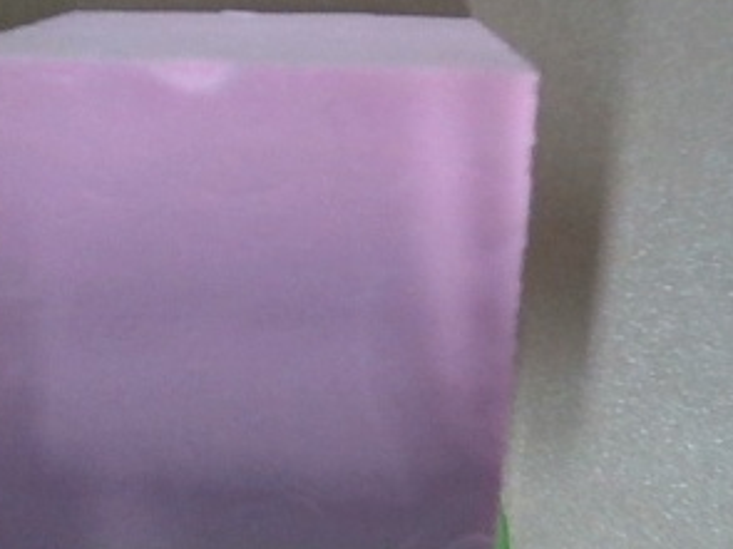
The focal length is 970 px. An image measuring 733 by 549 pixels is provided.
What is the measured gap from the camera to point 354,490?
10.8cm

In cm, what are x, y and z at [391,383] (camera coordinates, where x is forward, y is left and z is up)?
(10.4, -0.3, -1.2)

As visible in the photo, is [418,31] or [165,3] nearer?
[418,31]

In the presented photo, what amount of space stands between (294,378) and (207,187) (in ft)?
0.074

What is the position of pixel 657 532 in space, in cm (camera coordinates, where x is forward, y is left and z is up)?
(17.5, -5.3, -4.7)

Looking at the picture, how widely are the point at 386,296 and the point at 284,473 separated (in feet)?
0.077

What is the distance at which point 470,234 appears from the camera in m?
0.099

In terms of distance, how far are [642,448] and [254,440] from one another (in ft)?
0.293

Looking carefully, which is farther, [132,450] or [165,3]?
[165,3]

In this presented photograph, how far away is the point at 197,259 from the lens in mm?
100

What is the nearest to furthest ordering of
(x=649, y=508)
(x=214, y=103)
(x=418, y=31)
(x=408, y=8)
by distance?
1. (x=214, y=103)
2. (x=418, y=31)
3. (x=408, y=8)
4. (x=649, y=508)

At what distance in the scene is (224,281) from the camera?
0.101 meters

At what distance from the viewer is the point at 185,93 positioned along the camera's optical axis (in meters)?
0.095

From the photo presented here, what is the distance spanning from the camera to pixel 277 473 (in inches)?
4.22

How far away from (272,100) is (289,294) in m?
0.020

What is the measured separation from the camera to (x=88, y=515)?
4.30 inches

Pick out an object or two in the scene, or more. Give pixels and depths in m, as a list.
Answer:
- pink block (224, 296): 0.101 m

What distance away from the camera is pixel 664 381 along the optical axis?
0.543 ft
